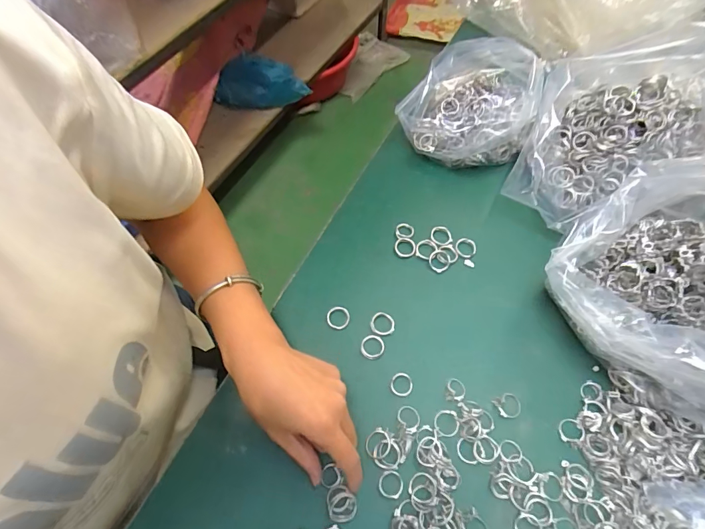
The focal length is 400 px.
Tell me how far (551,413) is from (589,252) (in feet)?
0.481

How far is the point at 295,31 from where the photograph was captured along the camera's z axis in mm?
1449

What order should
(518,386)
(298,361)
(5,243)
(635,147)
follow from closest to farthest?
(5,243) → (298,361) → (518,386) → (635,147)

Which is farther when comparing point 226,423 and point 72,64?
point 226,423

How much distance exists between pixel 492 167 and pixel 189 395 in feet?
1.408

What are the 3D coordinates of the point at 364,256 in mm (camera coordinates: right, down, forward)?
(13, -8, 423)

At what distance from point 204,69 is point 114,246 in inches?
45.11

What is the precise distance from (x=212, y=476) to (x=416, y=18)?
186.4cm

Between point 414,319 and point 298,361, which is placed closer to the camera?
point 298,361

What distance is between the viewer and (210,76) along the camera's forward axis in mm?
1197

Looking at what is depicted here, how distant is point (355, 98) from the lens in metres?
1.552

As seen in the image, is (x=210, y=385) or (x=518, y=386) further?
(x=210, y=385)

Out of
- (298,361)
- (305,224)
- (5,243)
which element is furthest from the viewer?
(305,224)

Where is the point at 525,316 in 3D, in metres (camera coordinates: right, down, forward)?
(0.174, 0.052, 0.403)

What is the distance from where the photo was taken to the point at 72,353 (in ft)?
0.646

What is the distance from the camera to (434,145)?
1.544ft

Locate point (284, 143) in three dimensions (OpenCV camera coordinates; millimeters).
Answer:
(-259, -463, 1524)

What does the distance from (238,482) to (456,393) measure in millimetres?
197

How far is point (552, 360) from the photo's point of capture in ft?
1.256

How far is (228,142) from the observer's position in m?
1.221

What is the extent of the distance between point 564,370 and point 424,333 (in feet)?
0.443

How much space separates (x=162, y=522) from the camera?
1.021ft

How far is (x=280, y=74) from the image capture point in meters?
1.144
